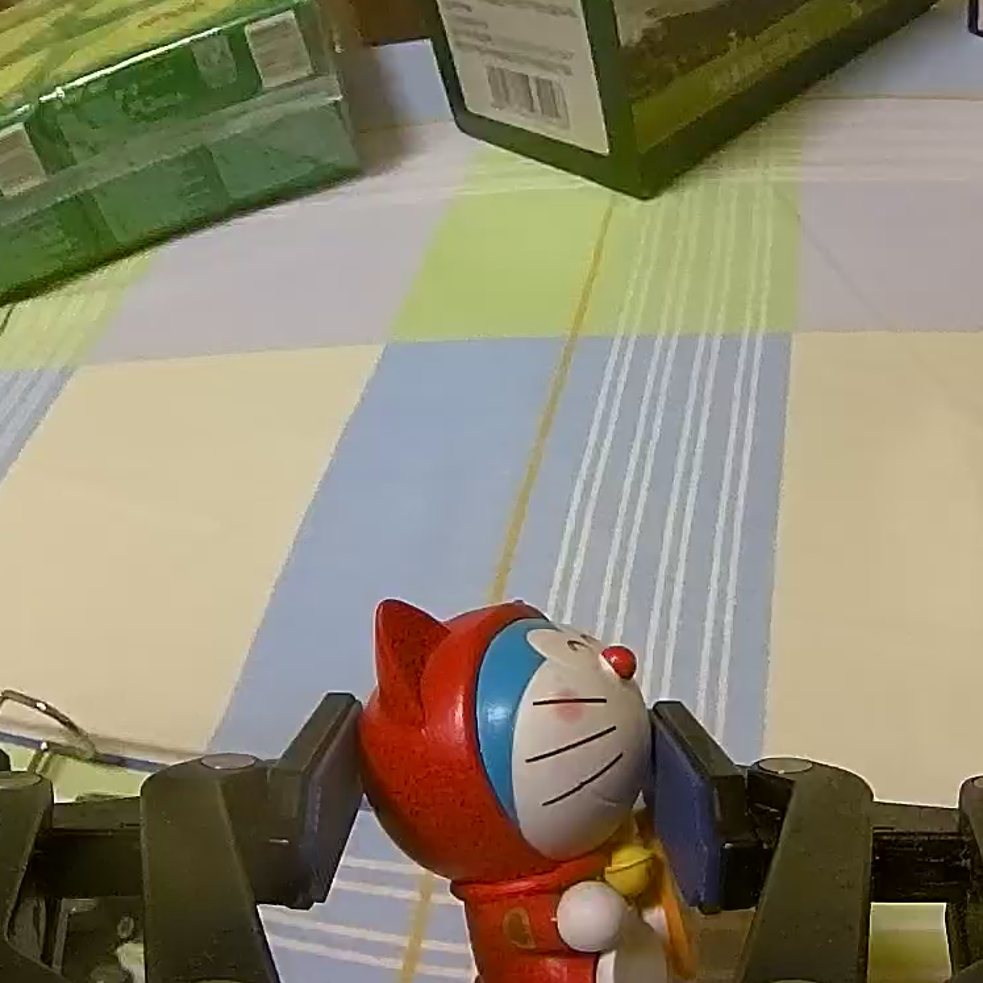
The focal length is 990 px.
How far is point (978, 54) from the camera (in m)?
0.43
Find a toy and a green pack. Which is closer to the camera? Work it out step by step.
Toy: pixel (503, 729), depth ≈ 11.7 cm
Green pack: pixel (159, 94), depth ≈ 39.2 cm
Comparison: 11.7 < 39.2
Answer: toy
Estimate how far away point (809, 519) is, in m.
0.27
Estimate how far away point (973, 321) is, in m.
0.31
